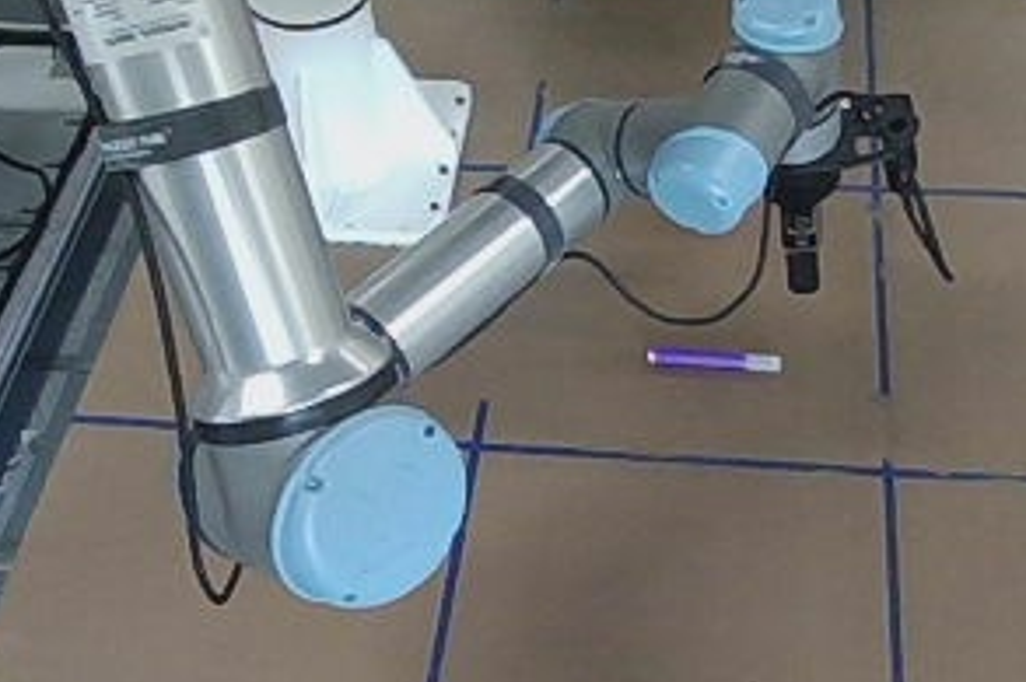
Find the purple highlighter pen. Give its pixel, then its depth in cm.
(660, 354), 131.5 cm
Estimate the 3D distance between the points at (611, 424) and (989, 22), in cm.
79.8
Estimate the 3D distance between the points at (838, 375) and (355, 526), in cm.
72.5
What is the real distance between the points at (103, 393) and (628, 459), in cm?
53.1
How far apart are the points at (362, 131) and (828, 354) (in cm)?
55.8
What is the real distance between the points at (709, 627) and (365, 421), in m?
0.528
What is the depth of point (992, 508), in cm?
121.6
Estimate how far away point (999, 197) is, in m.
1.459
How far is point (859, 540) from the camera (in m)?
1.194
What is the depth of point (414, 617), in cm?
115.0
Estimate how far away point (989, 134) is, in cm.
152.1
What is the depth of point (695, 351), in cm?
131.9
